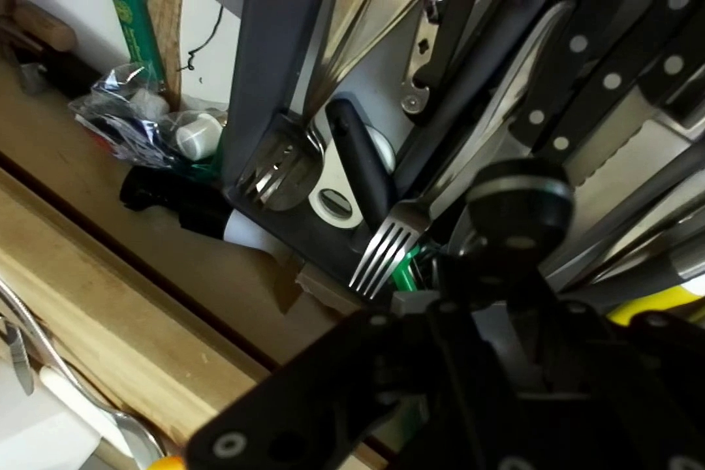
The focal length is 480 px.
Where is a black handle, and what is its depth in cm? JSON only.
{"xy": [370, 180], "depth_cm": 31.0}
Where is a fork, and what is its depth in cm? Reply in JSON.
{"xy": [408, 220], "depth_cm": 30.8}
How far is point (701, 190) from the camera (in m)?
0.241
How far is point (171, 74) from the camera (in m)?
0.379
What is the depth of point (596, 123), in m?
0.234
